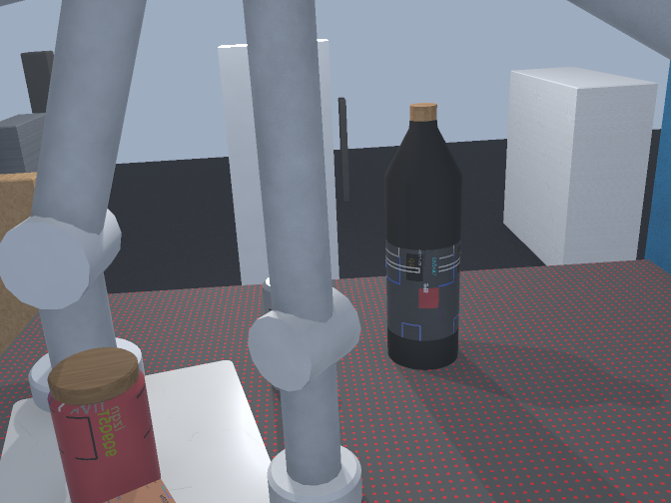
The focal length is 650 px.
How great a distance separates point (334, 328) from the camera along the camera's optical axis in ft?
1.68

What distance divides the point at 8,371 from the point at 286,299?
1.710 ft

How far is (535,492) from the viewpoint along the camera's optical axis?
0.59 meters

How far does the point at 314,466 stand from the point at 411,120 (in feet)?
1.27

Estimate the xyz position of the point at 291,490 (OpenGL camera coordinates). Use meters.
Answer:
(-0.038, -0.203, -0.550)

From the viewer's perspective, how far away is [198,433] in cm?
68.6

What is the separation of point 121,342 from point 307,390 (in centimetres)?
38.2

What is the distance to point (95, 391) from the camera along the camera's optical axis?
20.77 inches

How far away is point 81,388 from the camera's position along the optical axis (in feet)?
1.73

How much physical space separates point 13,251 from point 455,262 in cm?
48.6

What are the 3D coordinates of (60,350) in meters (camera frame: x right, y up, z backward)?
(-0.312, -0.113, -0.724)

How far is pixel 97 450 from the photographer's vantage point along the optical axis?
0.54m

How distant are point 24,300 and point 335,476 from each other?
38.3cm

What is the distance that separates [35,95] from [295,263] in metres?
2.11

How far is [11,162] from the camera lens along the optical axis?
6.466 ft

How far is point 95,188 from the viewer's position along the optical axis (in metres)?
0.67

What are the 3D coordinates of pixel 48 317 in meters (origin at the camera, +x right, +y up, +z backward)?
(-0.322, -0.074, -0.713)

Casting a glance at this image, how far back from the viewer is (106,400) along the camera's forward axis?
0.54 m

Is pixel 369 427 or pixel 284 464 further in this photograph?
pixel 369 427
